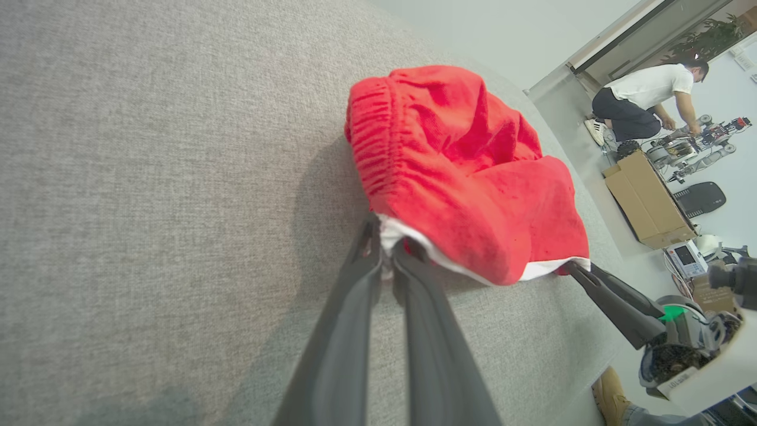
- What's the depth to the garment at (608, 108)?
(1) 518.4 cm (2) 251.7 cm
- 2
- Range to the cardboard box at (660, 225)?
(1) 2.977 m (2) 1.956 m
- 2
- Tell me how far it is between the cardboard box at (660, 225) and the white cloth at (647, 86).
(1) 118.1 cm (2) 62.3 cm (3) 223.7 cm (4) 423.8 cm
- 1
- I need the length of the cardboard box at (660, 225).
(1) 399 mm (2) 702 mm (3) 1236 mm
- 2
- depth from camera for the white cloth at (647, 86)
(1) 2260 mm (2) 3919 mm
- 1
